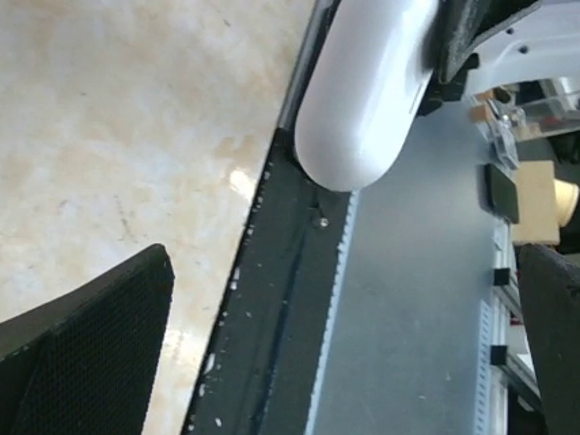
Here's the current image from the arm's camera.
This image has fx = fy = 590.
[INFO] 3D distance between pixel (448,3) and the case near (368,75) (centimeters): 3
[INFO] 3D distance between pixel (360,222) and pixel (291,249) (centimeters): 12
[INFO] 3D distance between pixel (314,294) and pixel (266,244) (centimeters): 7
[INFO] 3D distance between pixel (22,407) and pixel (102,286) (centimeters): 3
[INFO] pixel (360,222) farther than pixel (448,3) by (centimeters): 44
